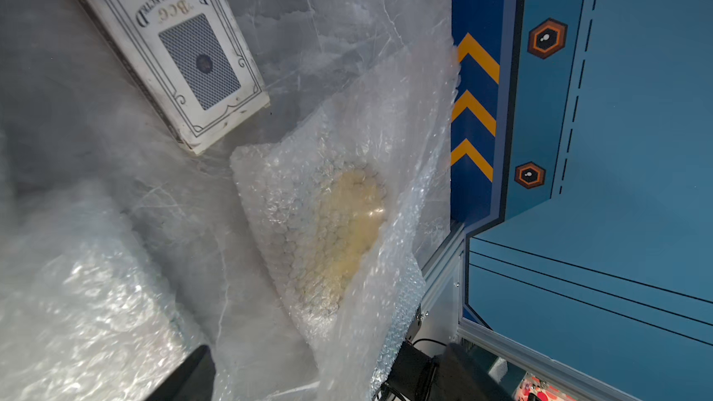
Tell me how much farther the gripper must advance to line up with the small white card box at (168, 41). Around 4.0 inches to go.
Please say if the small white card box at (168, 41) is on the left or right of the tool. The small white card box at (168, 41)? left.
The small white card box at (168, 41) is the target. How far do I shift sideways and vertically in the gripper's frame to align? You'd move 3.3 inches left and 3.6 inches up.
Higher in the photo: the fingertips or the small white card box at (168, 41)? The small white card box at (168, 41) is higher in the photo.
